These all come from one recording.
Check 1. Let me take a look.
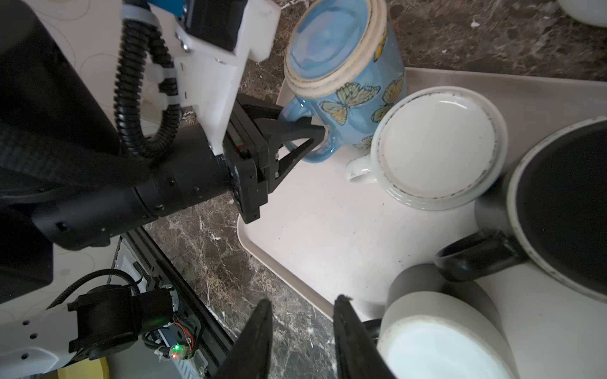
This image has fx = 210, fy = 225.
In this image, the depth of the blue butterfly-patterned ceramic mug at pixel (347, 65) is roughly 14 centimetres.
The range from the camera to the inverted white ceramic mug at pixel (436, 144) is 14 centimetres.
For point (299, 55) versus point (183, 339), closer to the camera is point (299, 55).
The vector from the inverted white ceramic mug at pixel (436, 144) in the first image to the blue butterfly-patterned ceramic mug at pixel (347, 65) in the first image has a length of 8 centimetres.
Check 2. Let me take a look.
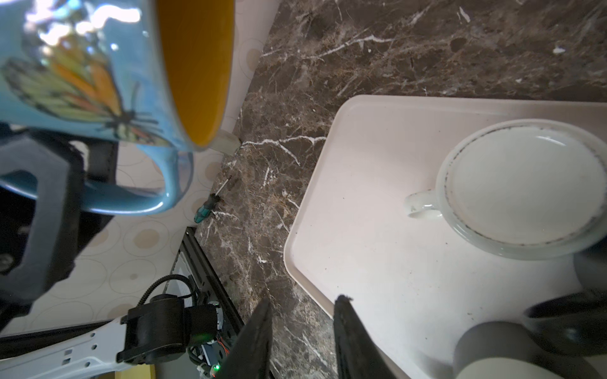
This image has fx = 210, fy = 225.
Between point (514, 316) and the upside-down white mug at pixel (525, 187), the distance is 11 centimetres.
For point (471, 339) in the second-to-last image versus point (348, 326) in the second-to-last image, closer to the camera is point (348, 326) in the second-to-last image.
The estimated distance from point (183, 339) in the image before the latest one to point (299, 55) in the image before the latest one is 46 centimetres.
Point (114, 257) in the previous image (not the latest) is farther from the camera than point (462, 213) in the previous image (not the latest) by 39 centimetres.
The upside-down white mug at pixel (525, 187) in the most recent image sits 12 centimetres from the camera.
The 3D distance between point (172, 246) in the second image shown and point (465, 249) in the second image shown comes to 70 centimetres.
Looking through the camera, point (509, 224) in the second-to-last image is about 11 centimetres away.
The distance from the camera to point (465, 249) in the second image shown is 20 centimetres.
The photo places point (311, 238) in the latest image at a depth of 32 centimetres.
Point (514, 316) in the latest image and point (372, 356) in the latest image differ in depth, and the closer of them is point (372, 356) in the latest image.
